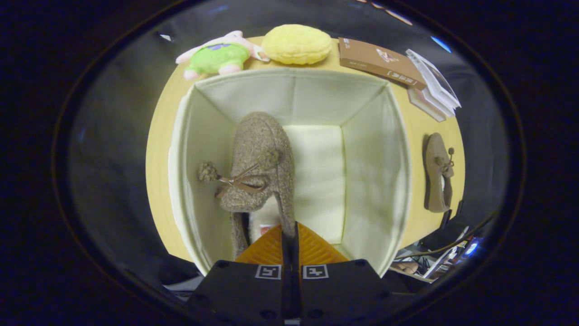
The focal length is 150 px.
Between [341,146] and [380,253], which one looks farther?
[341,146]

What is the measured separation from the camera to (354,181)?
0.219 metres

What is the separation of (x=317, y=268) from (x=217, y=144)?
0.614 feet

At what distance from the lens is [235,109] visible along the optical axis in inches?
6.95

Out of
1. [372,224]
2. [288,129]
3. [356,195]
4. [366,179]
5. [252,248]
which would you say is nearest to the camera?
[252,248]

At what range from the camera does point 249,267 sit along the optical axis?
63 millimetres

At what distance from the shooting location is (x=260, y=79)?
115mm

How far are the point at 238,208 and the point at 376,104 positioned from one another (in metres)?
0.193

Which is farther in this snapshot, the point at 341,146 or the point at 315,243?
the point at 341,146

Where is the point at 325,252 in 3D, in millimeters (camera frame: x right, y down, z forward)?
(24, 67, 87)

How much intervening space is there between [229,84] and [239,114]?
0.079 m

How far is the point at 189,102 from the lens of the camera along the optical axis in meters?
0.105

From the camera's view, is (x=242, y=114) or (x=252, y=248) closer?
(x=252, y=248)

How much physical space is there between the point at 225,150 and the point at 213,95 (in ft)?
0.301

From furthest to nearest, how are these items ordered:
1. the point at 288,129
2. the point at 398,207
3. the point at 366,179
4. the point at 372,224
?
1. the point at 288,129
2. the point at 366,179
3. the point at 372,224
4. the point at 398,207

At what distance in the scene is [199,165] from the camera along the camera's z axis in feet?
0.440

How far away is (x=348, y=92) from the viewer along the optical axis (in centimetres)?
13.4

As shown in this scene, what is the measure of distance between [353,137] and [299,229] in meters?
0.174

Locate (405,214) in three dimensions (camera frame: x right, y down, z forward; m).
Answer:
(0.104, 0.048, 0.100)

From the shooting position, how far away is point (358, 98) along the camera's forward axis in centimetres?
14.6

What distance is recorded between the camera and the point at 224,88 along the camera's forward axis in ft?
0.401

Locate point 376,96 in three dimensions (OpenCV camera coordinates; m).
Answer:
(0.096, -0.095, 0.131)
